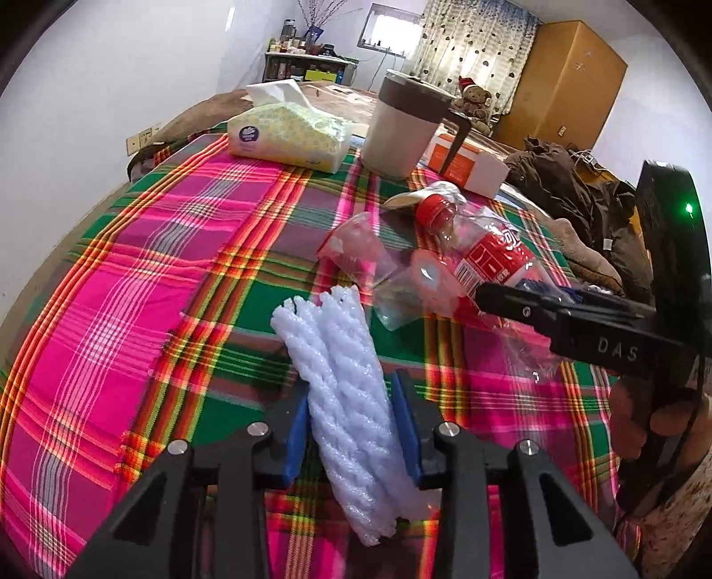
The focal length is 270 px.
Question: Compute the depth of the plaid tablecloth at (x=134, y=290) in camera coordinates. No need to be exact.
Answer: 5in.

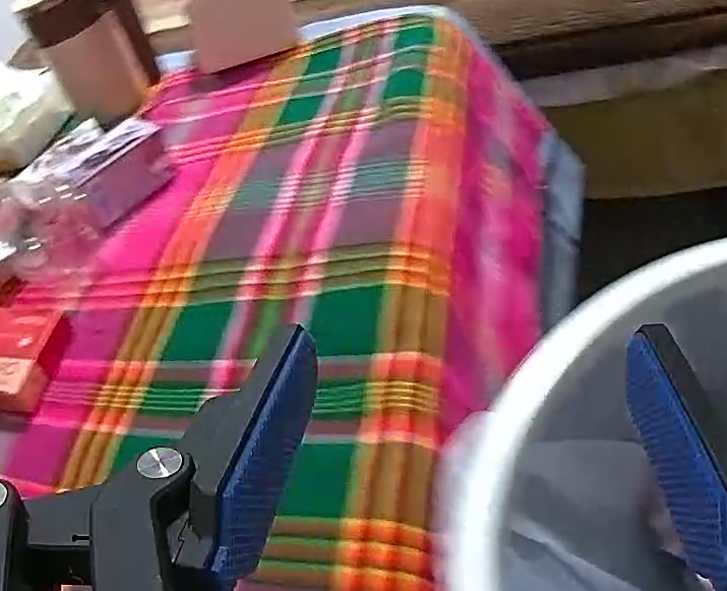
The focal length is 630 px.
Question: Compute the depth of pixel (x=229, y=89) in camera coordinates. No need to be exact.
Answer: 18in.

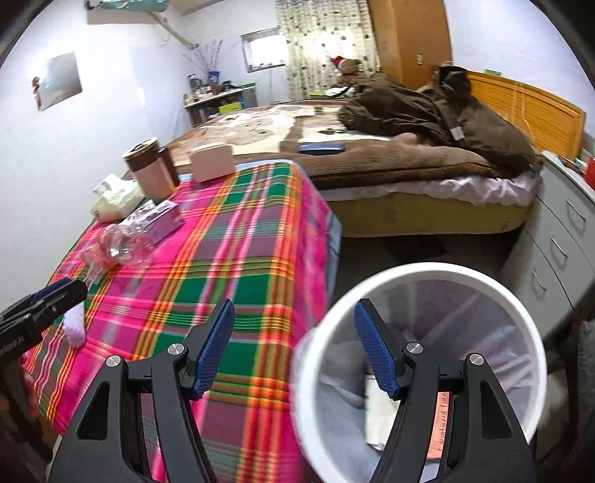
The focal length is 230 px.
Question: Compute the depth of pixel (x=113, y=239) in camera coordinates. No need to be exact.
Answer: 10in.

